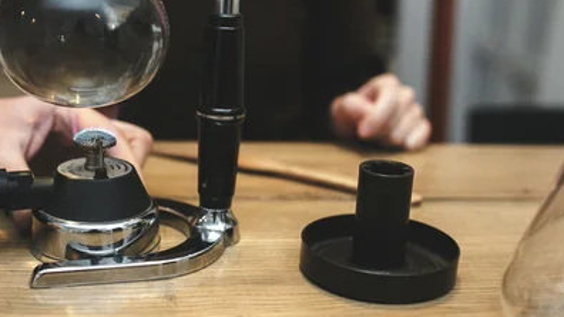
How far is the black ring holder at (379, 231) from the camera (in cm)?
60.0
